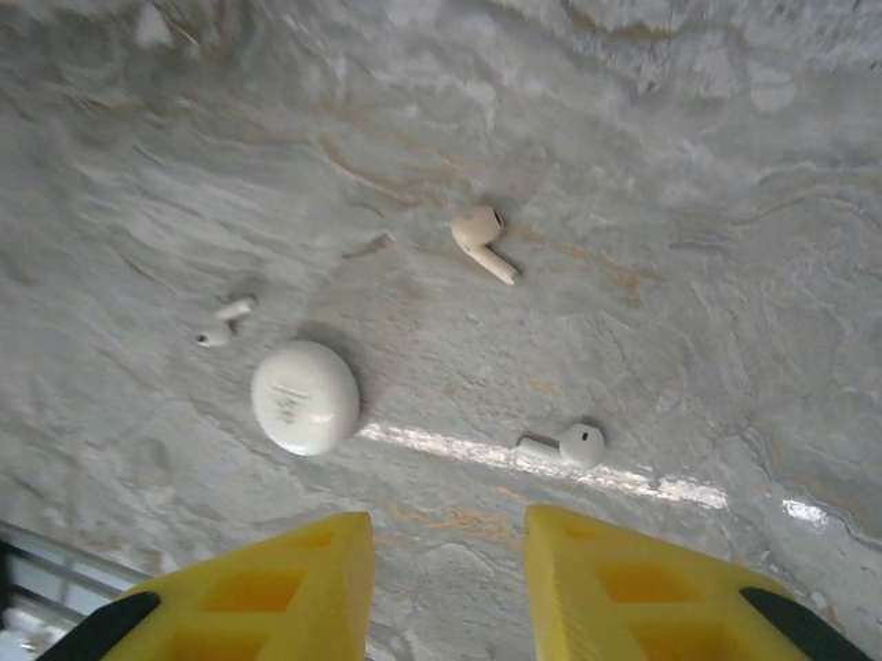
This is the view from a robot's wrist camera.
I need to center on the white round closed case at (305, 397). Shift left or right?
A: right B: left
B
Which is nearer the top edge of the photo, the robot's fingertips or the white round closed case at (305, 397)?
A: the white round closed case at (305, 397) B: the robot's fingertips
A
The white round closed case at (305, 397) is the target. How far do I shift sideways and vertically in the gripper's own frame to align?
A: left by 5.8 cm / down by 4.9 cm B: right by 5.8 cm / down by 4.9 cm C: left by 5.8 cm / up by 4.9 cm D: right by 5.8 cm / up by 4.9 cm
A
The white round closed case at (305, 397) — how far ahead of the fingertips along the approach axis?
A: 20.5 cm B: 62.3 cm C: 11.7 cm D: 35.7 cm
C
